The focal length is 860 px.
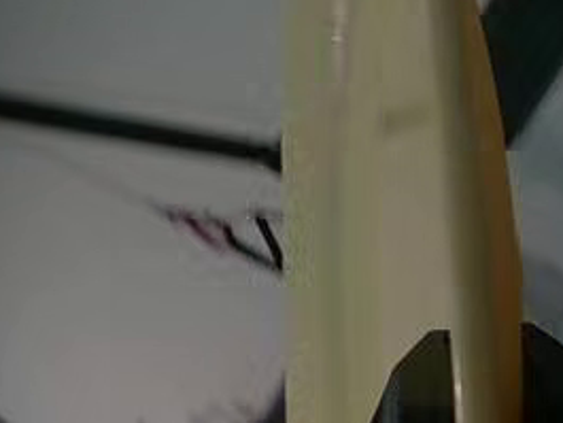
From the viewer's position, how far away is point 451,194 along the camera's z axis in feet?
0.23

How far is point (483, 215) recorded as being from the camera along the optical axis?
0.07 metres

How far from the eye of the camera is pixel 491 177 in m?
0.07

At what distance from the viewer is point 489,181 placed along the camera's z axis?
0.07m

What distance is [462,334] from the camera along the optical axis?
0.226 feet
